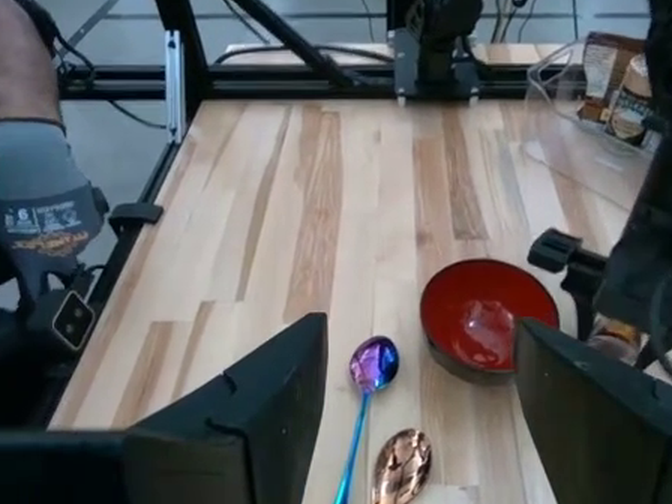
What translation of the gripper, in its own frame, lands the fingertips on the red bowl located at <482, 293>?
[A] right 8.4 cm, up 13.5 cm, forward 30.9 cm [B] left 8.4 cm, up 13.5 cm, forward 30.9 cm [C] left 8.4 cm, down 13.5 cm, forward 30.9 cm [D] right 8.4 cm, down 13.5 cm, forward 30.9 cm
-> D
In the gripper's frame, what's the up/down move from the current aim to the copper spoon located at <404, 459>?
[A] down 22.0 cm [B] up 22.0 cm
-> A
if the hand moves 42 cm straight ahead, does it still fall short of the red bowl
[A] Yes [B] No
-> B
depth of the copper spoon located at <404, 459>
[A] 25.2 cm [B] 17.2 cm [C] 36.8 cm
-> C
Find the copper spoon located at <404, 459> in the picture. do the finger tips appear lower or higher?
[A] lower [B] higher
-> B
